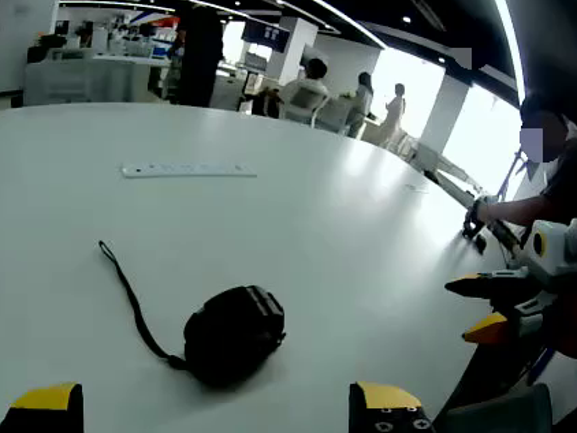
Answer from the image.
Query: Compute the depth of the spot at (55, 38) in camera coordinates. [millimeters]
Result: I'd estimate 2483 mm.
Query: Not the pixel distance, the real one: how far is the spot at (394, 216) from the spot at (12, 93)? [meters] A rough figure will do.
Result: Around 5.40 m, point to point.
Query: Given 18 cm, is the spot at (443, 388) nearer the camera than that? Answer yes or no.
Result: no
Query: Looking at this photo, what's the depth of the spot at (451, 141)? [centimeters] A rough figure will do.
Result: Roughly 454 cm.
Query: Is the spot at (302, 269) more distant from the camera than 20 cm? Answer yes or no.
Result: yes
